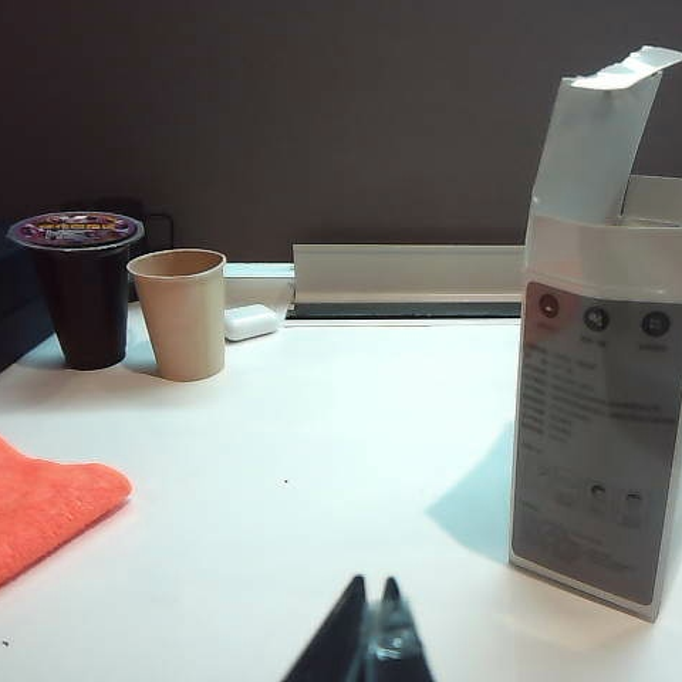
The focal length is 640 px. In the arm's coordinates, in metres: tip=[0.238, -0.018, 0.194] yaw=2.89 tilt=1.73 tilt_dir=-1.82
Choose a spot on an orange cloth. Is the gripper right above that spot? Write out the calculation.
Orange cloth: at (33, 505)
Going straight down, the gripper lands: below the image
Error right in the image ≈ -0.220 m
Error up in the image ≈ 0.235 m
Image right, in the arm's axes = (cos(yaw), sin(yaw)) = (cos(2.89), sin(2.89)) = (-0.969, 0.249)
Image up, in the arm's axes = (-sin(yaw), cos(yaw)) = (-0.249, -0.969)
Move = error right * image right + error up * image up = -0.220 * (-0.969, 0.249) + 0.235 * (-0.249, -0.969) = (0.155, -0.282) m
Target = tip + move = (0.238, -0.018) + (0.155, -0.282) = (0.393, -0.300) m
Length of the move = sqrt(0.155^2 + (-0.282)^2) = 0.322 m
Lined up (within 0.02 m)? 0.322 >= 0.02, so no
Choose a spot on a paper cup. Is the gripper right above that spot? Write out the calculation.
Paper cup: at (178, 283)
Going straight down, the gripper lands: below the image
Error right in the image ≈ -0.189 m
Error up in the image ≈ 0.397 m
Image right, in the arm's axes = (cos(yaw), sin(yaw)) = (cos(2.89), sin(2.89)) = (-0.969, 0.249)
Image up, in the arm's axes = (-sin(yaw), cos(yaw)) = (-0.249, -0.969)
Move = error right * image right + error up * image up = -0.189 * (-0.969, 0.249) + 0.397 * (-0.249, -0.969) = (0.084, -0.432) m
Target = tip + move = (0.238, -0.018) + (0.084, -0.432) = (0.322, -0.450) m
Length of the move = sqrt(0.084^2 + (-0.432)^2) = 0.440 m
Lined up (within 0.02 m)? 0.440 >= 0.02, so no
